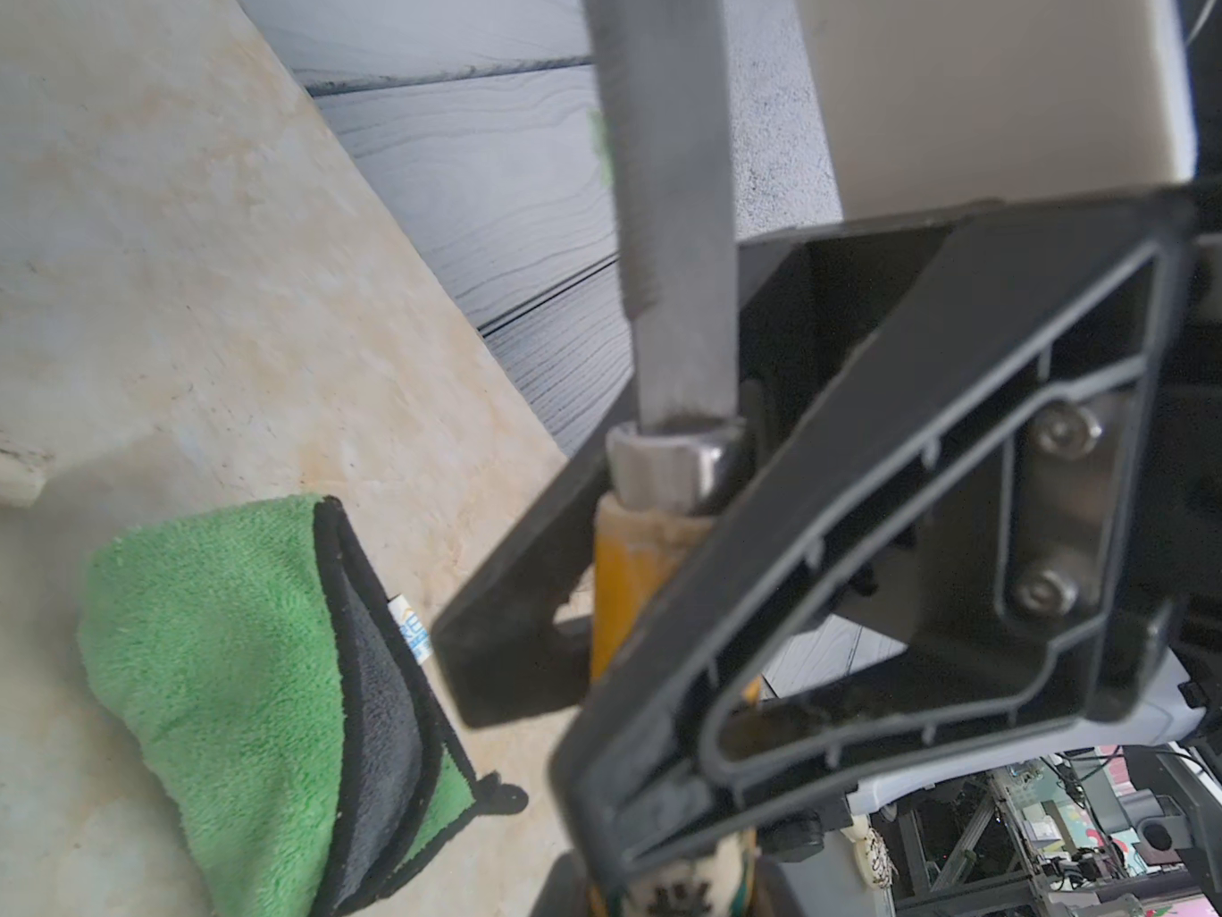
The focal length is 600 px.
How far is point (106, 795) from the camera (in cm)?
19.7
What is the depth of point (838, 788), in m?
0.073
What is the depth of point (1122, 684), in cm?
8.4
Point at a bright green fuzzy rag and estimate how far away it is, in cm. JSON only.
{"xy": [238, 745], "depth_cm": 18.8}
